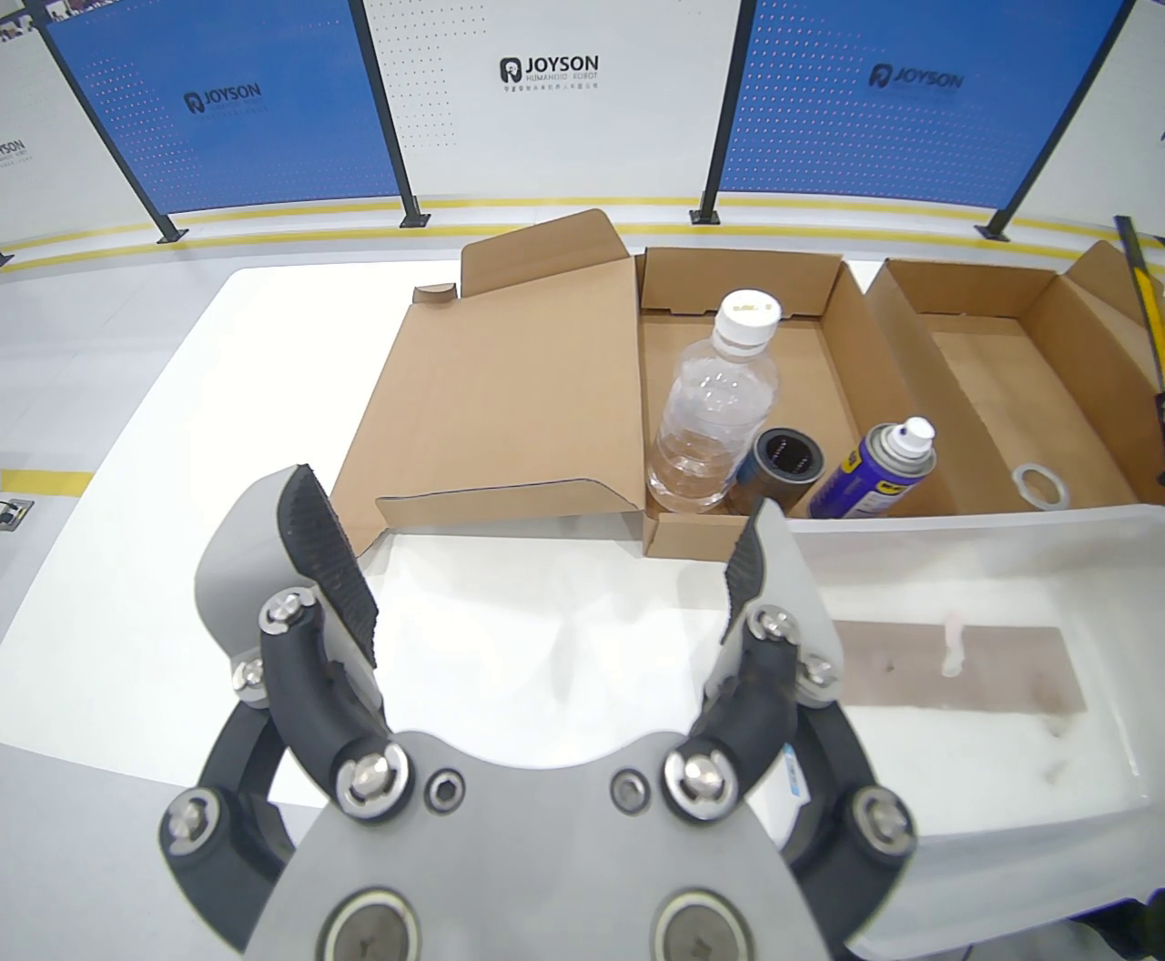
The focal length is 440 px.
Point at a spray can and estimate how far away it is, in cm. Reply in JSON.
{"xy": [871, 473], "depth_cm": 28.4}
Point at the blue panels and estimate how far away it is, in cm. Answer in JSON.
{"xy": [225, 100], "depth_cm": 181.1}
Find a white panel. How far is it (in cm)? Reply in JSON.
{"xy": [550, 79], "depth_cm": 171.7}
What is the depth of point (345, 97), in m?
1.808
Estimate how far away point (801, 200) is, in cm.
204.8
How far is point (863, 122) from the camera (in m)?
1.732
